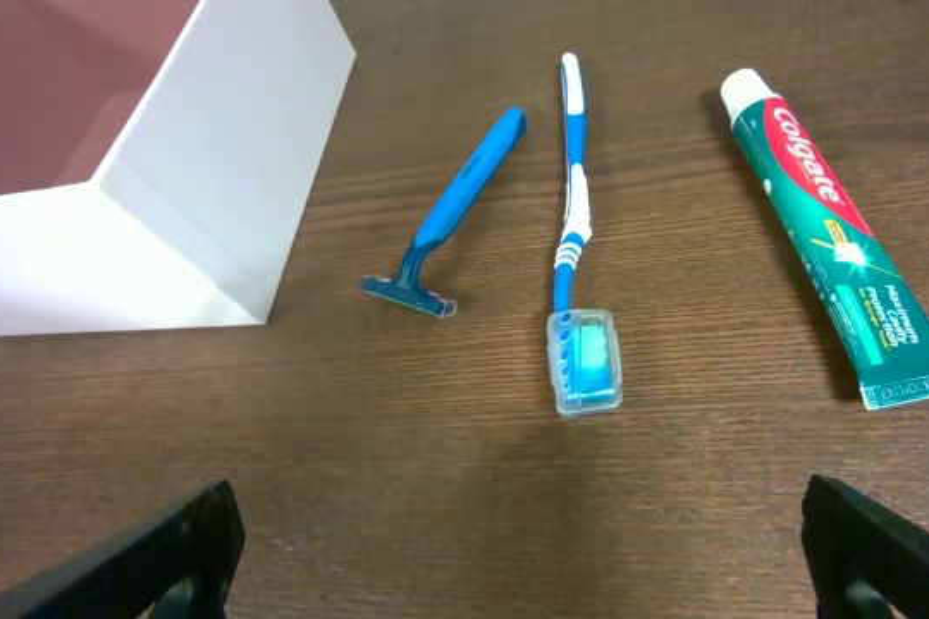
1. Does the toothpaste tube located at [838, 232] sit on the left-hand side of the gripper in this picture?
No.
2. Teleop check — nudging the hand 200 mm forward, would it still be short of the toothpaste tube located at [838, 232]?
No.
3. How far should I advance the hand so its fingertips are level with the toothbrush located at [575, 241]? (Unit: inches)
5.4
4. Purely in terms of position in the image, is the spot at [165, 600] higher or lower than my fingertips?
Lower.
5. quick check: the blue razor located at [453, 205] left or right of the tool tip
left
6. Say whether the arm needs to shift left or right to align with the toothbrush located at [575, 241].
right
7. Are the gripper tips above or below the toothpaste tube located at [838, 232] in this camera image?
Below.
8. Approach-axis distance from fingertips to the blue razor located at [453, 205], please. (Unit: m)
0.162
